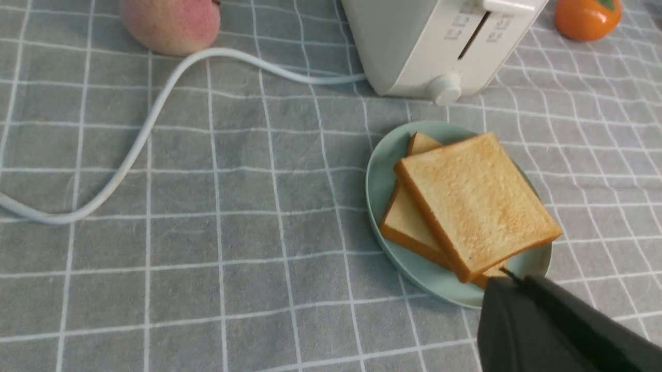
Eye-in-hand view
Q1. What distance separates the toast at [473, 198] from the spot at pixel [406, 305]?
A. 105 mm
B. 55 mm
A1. A

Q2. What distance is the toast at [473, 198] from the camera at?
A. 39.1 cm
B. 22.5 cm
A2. A

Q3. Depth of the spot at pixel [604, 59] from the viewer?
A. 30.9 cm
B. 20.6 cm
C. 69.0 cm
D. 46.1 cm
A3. C

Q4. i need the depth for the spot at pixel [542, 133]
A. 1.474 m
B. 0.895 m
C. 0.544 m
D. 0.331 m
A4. C

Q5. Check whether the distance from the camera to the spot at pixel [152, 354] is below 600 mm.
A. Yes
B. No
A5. A

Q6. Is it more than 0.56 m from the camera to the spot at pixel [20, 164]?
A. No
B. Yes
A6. A

